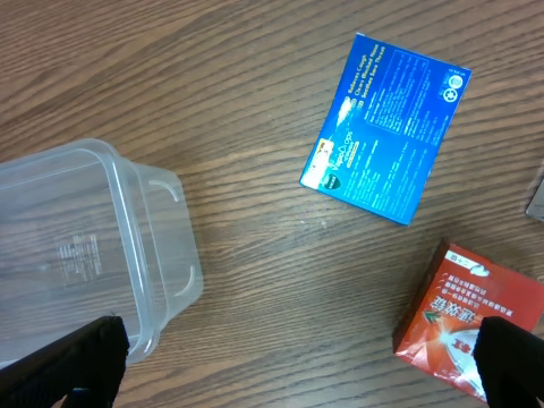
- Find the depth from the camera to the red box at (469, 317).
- The red box at (469, 317) lies at roughly 23.3 cm from the camera.
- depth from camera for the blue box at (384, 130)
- In this image, the depth of the blue box at (384, 130) is roughly 24.6 cm.
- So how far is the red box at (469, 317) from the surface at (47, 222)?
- Going straight from the red box at (469, 317) to the surface at (47, 222) covers 35.9 cm.
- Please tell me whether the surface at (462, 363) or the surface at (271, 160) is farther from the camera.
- Out of the surface at (462, 363) and the surface at (271, 160), the one further from the camera is the surface at (271, 160).
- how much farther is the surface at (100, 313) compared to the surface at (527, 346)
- Measured from the camera, the surface at (100, 313) sits behind the surface at (527, 346) by 26.6 cm.
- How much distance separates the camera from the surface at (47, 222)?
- The estimated depth of the surface at (47, 222) from the camera is 34.7 cm.
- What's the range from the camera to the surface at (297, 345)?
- In camera coordinates, the surface at (297, 345) has a depth of 29.3 cm.
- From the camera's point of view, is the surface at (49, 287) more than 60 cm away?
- No
